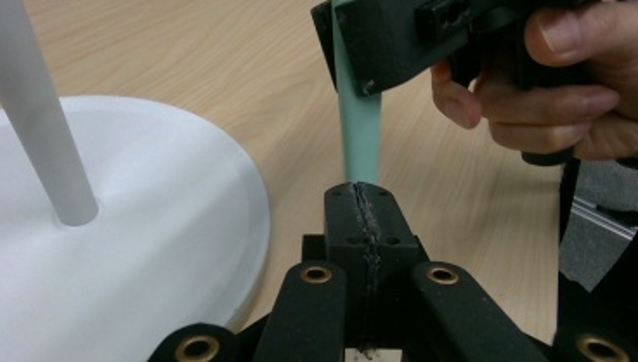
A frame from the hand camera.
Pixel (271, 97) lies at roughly 32.8 centimeters from the camera.
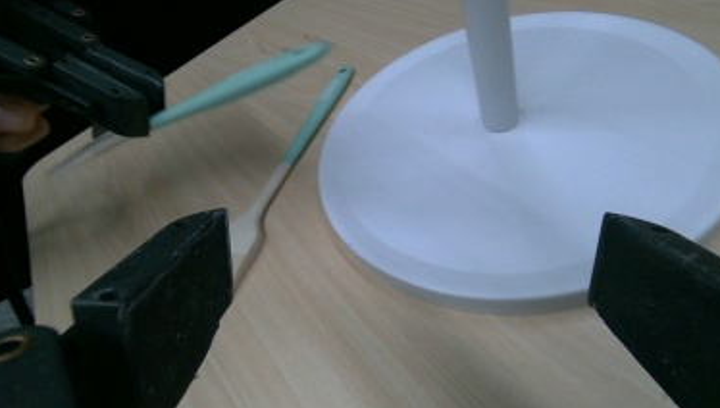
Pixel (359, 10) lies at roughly 38.8 centimeters from the camera.
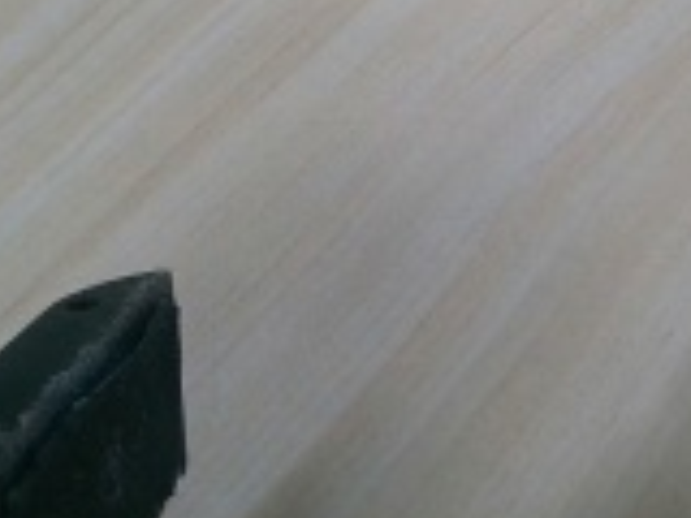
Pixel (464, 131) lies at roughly 15.0 centimeters from the camera.
